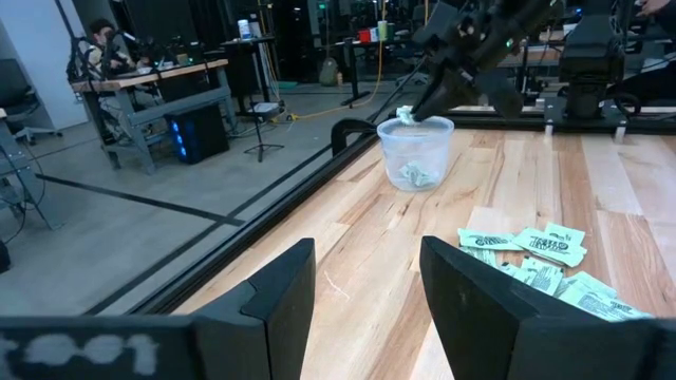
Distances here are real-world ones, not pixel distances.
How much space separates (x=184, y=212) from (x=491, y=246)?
227.8 cm

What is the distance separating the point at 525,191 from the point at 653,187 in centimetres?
14.8

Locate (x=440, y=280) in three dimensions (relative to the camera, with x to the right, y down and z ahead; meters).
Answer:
(0.026, 0.023, 0.090)

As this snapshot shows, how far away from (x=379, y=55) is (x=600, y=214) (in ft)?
13.269

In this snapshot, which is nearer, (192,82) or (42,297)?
(42,297)

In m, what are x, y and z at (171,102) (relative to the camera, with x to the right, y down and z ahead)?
(-1.528, -0.828, 3.074)

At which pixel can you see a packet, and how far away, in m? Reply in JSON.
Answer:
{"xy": [415, 175], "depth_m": 0.470}

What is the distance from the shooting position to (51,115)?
14.995 ft

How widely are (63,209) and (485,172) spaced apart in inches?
121.93

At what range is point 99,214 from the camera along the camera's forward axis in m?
2.419

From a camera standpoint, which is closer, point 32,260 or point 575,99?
point 575,99

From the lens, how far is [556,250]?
1.086 ft

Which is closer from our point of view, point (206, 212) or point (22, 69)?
point (206, 212)

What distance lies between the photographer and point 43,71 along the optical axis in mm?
4425

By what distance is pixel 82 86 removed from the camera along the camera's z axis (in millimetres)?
2974

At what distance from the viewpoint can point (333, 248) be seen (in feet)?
1.260

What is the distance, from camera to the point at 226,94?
338.6 cm

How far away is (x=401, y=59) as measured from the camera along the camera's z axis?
3729 millimetres
